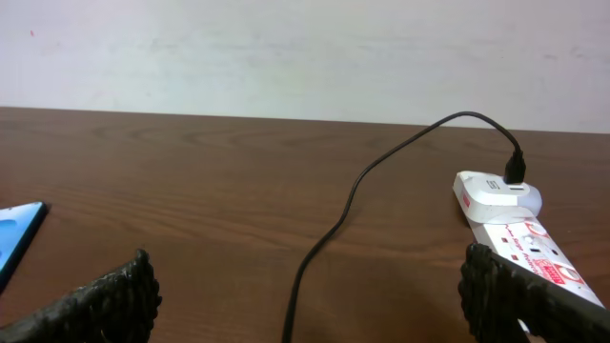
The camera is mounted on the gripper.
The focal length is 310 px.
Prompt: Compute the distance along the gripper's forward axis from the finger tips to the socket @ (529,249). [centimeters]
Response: Around 15.6 centimeters forward.

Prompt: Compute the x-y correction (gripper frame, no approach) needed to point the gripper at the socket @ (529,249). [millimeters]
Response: It's 209 millimeters to the right and 112 millimeters down in the gripper's frame.

